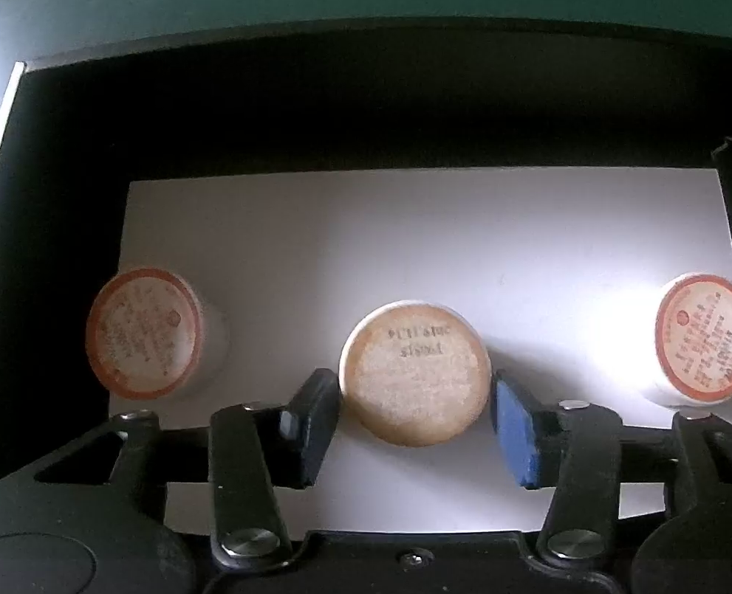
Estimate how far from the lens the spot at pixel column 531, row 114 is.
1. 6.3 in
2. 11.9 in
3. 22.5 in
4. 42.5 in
1.
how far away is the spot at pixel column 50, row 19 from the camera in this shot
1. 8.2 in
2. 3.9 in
1.
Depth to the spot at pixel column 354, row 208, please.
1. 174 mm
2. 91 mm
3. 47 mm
1.
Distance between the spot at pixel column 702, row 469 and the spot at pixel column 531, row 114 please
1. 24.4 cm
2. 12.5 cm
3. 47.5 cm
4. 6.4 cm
2.
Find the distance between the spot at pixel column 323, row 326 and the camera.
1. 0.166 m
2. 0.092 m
1.
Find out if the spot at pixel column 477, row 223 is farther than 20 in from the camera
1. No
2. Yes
1.
